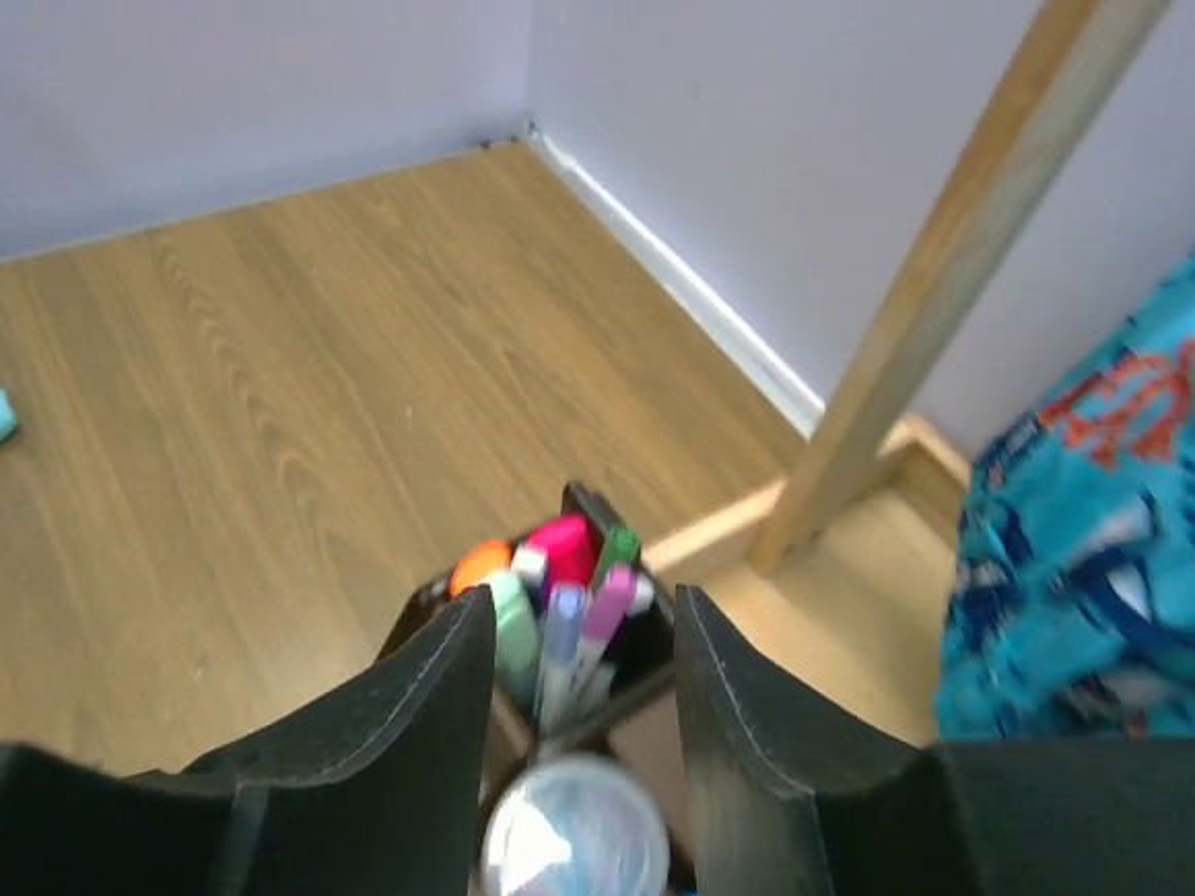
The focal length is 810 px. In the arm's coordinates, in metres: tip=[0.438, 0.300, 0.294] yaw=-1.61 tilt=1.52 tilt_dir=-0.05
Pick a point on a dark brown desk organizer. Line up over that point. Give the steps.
Dark brown desk organizer: pixel (631, 730)
Going straight down, the gripper lands at: (528, 824)
Gap right in the picture ≈ 0.035 m
Gap up in the picture ≈ 0.034 m
Picture right, in the arm's axes = (cos(yaw), sin(yaw)) = (cos(-1.61), sin(-1.61)) = (-0.039, -0.999)
Picture up, in the arm's axes = (-sin(yaw), cos(yaw)) = (0.999, -0.039)
Move = gap right · picture right + gap up · picture up = 0.035 · (-0.039, -0.999) + 0.034 · (0.999, -0.039) = (0.033, -0.036) m
New position = tip + move = (0.438, 0.300) + (0.033, -0.036) = (0.471, 0.264) m
Distance to move = √(0.033² + (-0.036)²) = 0.049 m
Lined up to begin with (within 0.02 m)? 0.049 ≥ 0.02, so no
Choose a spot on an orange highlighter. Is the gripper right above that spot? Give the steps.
Orange highlighter: pixel (489, 557)
Going straight down, the gripper lands at: (528, 824)
Gap right in the picture ≈ -0.021 m
Gap up in the picture ≈ 0.088 m
Picture right, in the arm's axes = (cos(yaw), sin(yaw)) = (cos(-1.61), sin(-1.61)) = (-0.039, -0.999)
Picture up, in the arm's axes = (-sin(yaw), cos(yaw)) = (0.999, -0.039)
Move = gap right · picture right + gap up · picture up = -0.021 · (-0.039, -0.999) + 0.088 · (0.999, -0.039) = (0.089, 0.018) m
New position = tip + move = (0.438, 0.300) + (0.089, 0.018) = (0.527, 0.318) m
Distance to move = √(0.089² + 0.018²) = 0.091 m
Lined up (within 0.02 m)? 0.091 ≥ 0.02, so no
